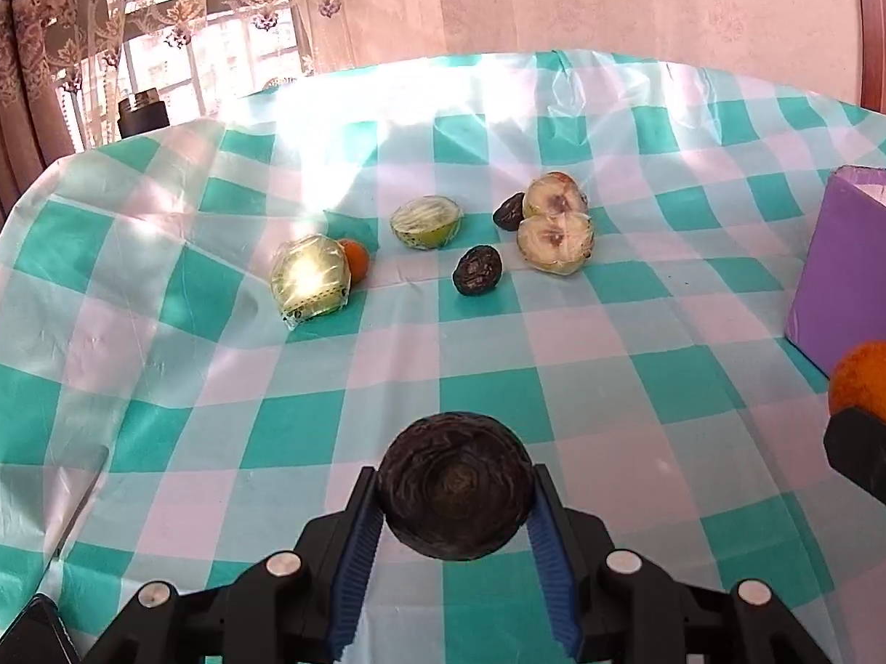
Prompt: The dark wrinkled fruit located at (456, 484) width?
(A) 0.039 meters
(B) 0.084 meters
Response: (A)

